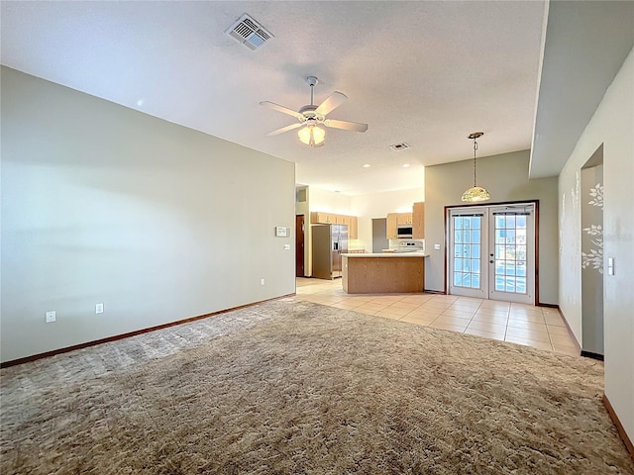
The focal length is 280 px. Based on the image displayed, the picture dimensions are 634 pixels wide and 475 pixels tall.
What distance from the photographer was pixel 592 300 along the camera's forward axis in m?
2.99

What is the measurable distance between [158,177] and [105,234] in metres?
1.04

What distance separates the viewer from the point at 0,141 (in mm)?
2797

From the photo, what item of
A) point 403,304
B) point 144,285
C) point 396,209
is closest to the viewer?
point 144,285

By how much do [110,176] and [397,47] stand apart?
3.66 metres

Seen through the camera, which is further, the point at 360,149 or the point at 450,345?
the point at 360,149

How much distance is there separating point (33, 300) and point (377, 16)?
4345mm

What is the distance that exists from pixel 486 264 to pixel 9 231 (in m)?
7.43

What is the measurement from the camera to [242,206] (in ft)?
17.1

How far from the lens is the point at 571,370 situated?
2686 mm

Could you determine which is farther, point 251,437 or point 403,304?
point 403,304

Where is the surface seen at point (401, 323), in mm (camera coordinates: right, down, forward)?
(1297, 1312, 4227)

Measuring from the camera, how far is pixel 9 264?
284cm

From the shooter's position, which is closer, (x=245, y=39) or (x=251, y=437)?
(x=251, y=437)

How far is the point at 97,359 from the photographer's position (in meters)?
3.01

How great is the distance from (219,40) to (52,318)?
11.3 ft

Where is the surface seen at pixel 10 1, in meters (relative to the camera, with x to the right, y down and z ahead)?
(-2.26, -1.74, 2.04)

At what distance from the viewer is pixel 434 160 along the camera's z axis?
19.8ft

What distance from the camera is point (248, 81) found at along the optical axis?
3023 mm

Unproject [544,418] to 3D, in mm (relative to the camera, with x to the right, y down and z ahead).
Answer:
(1622, 1290, 1970)

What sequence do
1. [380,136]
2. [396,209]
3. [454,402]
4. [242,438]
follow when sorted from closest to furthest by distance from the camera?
[242,438] → [454,402] → [380,136] → [396,209]

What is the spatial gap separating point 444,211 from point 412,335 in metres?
3.66

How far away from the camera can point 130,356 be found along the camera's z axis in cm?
309
